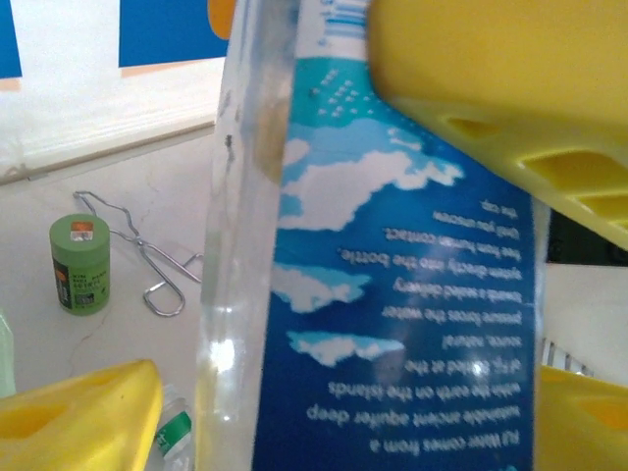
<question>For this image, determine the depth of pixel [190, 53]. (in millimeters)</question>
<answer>633 millimeters.</answer>
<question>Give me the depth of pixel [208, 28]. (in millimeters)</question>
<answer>629 millimeters.</answer>
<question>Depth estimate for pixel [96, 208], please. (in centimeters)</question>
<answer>52.0 centimeters.</answer>
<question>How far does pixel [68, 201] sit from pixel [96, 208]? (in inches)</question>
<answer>1.4 inches.</answer>
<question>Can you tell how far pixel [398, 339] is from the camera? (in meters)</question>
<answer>0.049 meters.</answer>
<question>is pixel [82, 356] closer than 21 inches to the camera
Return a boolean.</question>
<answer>True</answer>
